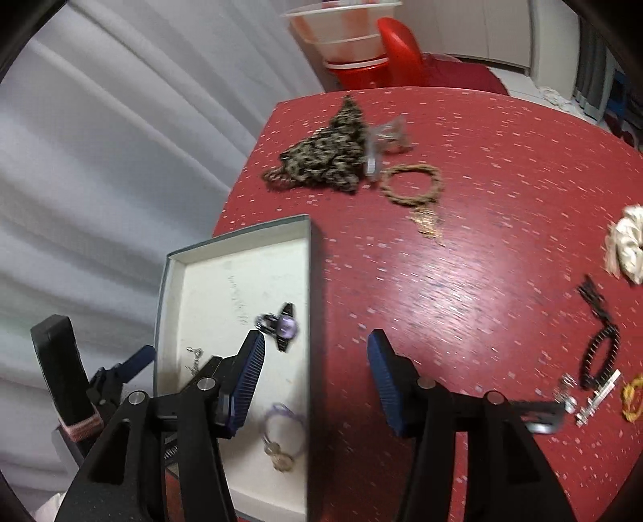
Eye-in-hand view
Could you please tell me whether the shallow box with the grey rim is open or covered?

The box is open, with no lid over it.

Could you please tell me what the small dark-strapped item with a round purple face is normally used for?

Telling the time

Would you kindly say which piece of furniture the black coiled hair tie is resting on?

The red speckled table

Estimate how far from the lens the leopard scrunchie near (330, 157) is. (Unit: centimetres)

22.5

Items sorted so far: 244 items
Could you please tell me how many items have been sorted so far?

244 items

